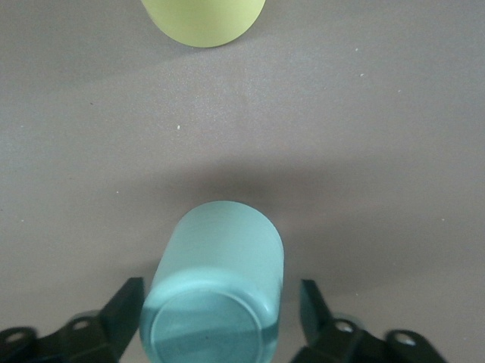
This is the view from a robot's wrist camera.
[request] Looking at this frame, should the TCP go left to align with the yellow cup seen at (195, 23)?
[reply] Yes
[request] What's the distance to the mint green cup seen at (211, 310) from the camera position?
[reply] 4.3 in
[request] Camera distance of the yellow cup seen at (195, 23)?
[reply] 5.7 in
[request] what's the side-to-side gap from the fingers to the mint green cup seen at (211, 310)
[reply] Left 0.1 in
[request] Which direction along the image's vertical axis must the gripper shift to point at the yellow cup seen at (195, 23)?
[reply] Up
